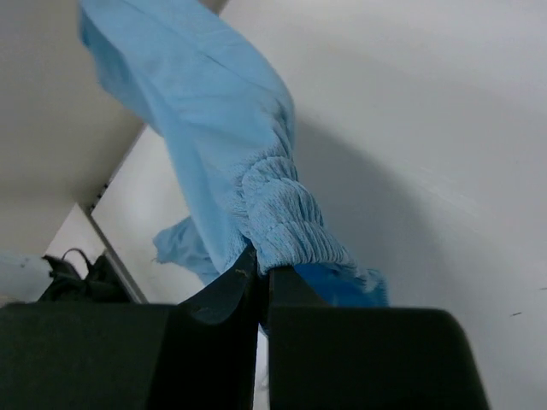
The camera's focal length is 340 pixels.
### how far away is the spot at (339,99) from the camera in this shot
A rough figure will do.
about 20 inches

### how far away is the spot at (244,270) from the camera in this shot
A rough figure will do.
about 4 inches

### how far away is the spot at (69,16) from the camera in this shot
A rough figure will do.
about 25 inches

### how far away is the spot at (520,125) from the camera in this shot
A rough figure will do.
about 15 inches

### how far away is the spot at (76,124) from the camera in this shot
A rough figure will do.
about 29 inches

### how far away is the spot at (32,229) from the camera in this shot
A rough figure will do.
about 30 inches

